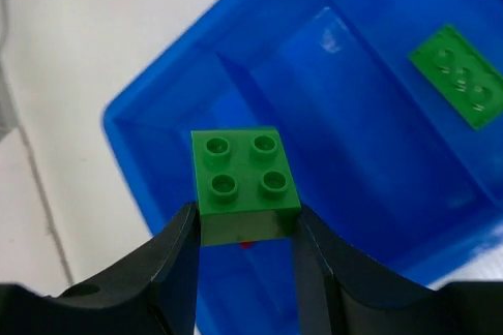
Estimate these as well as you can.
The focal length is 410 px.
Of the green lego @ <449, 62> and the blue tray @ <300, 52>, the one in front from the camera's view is the green lego.
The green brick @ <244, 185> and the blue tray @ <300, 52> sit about 19.9 centimetres from each other.
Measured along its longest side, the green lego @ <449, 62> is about 6.3 centimetres.
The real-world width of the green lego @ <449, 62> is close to 3.1 centimetres.
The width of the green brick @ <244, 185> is 3.1 centimetres.
